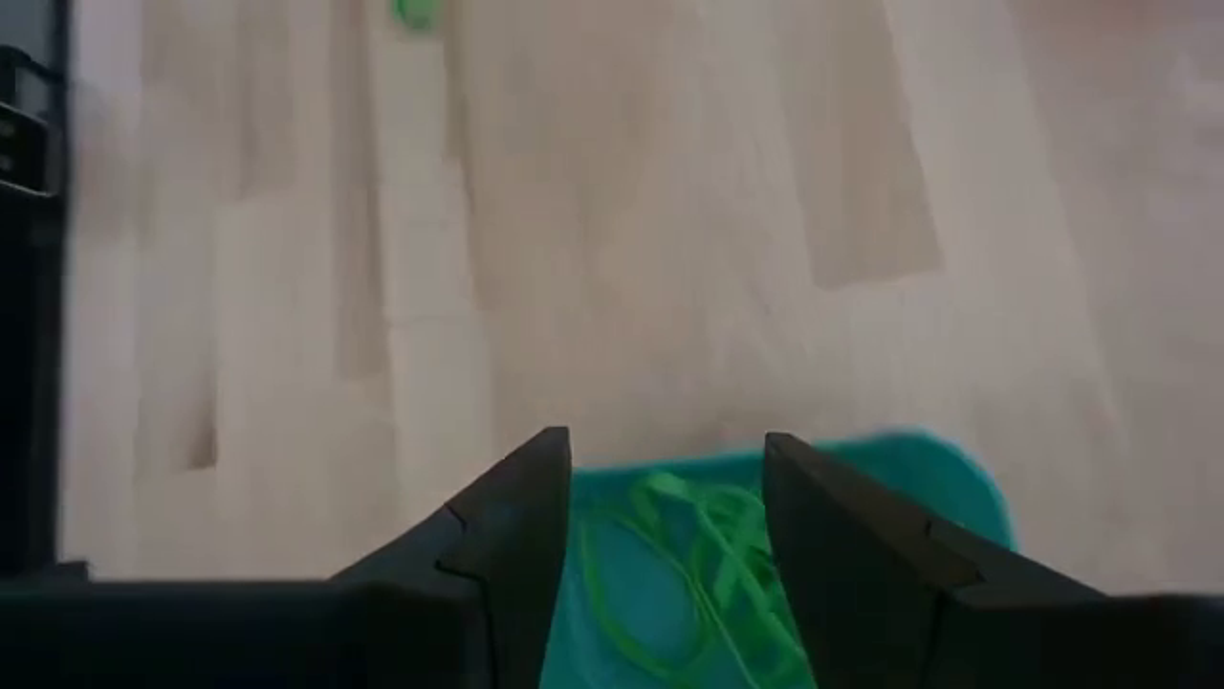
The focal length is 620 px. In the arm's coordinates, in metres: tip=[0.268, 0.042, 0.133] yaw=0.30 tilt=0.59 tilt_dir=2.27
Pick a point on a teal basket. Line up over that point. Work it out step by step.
Teal basket: at (915, 462)
Where the gripper would land: (727, 458)
Offset right in the image ≈ 0.057 m
Offset up in the image ≈ -0.001 m
Image right, in the arm's axes = (cos(yaw), sin(yaw)) = (cos(0.30), sin(0.30)) = (0.955, 0.296)
Image up, in the arm's axes = (-sin(yaw), cos(yaw)) = (-0.296, 0.955)
Move = offset right * image right + offset up * image up = 0.057 * (0.955, 0.296) + (-0.001) * (-0.296, 0.955) = (0.055, 0.016) m
New position = tip + move = (0.268, 0.042) + (0.055, 0.016) = (0.323, 0.058) m
Distance to move = sqrt(0.055^2 + 0.016^2) = 0.057 m
Lined up before the move (within 0.02 m)? 0.057 >= 0.02, so no
